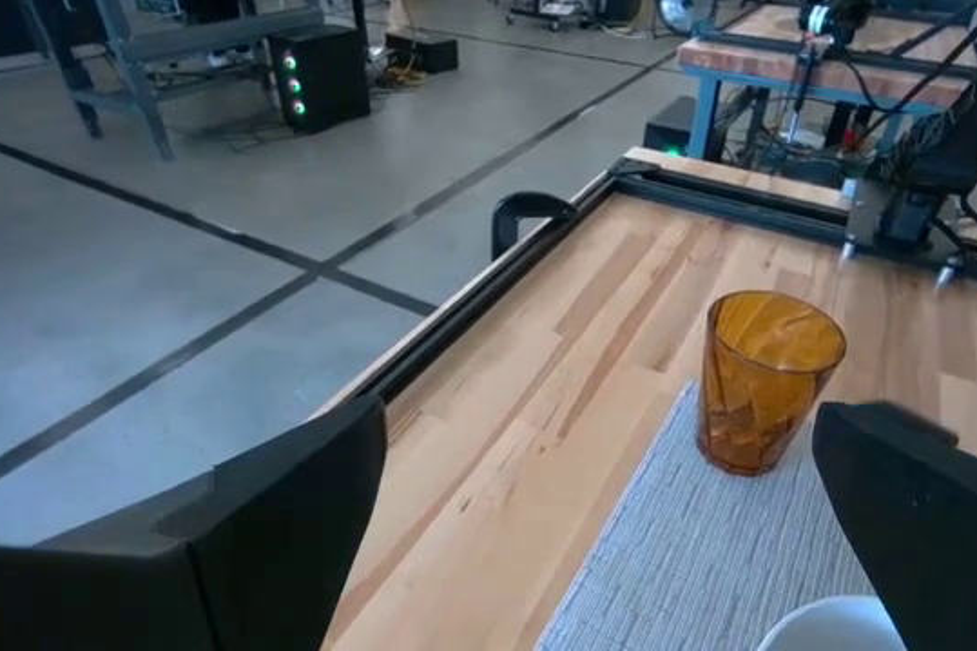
Are my fingertips within 300 millimetres of the amber cup? Yes or no?
No
